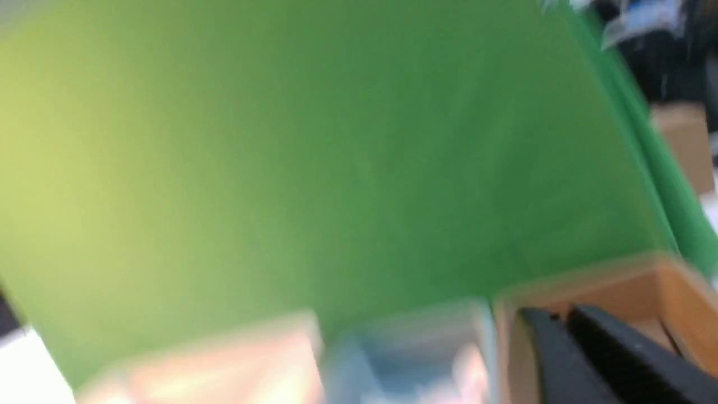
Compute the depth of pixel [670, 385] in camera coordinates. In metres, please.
0.078 m.
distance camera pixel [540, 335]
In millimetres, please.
96 mm.
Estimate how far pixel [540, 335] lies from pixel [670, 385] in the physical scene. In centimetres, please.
2.3 cm.
